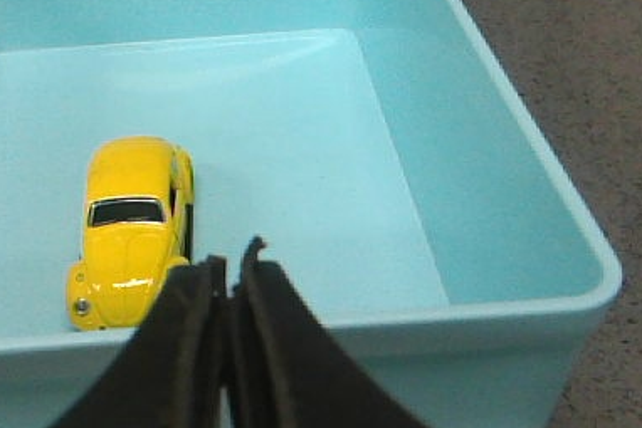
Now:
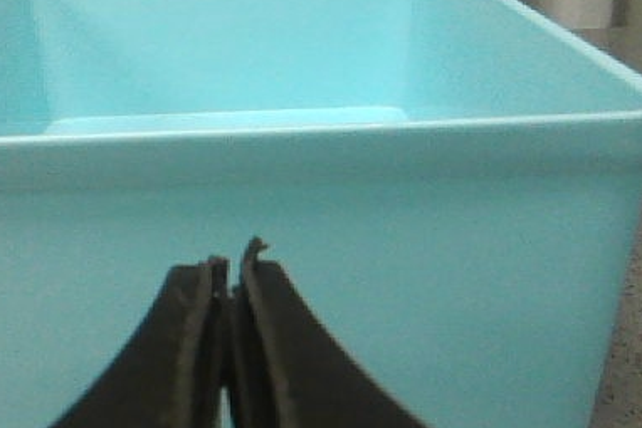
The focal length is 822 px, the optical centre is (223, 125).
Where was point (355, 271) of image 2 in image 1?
hidden
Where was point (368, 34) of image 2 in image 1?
out of view
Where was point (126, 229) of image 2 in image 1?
hidden
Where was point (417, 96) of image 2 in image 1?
[369, 32]
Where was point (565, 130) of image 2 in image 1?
[514, 318]
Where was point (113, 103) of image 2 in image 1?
[53, 34]
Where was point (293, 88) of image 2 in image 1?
[241, 13]
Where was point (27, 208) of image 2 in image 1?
out of view
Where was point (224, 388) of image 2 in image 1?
on the gripper
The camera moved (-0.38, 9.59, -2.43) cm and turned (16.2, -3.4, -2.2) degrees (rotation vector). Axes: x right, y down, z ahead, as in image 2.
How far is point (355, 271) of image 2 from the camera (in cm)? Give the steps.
In image 1: hidden, so can't triangulate
Depth: about 20.6 cm
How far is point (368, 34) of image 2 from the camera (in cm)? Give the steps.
In image 1: out of view, so can't triangulate
Depth: about 49.4 cm
